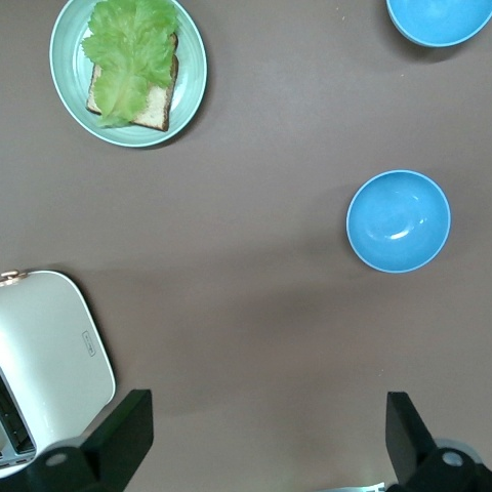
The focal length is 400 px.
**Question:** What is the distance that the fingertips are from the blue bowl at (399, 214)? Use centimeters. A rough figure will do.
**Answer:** 43 cm

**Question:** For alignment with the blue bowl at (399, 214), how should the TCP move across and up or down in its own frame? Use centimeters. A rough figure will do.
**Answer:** 15 cm to the right; 8 cm up

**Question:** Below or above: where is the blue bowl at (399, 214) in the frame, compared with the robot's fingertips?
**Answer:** above

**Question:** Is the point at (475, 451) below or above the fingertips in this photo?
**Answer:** below

